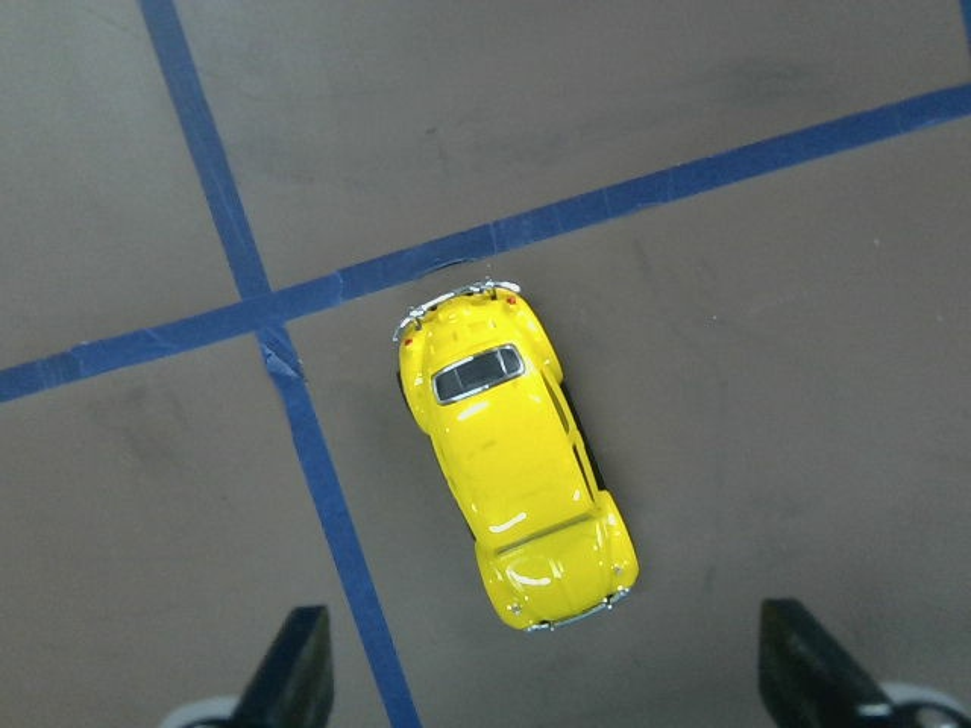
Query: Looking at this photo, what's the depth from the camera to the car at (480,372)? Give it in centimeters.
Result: about 19.9 centimeters
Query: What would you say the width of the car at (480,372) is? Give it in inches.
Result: about 1.7 inches
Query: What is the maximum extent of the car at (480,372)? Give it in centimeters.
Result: about 10.9 centimeters
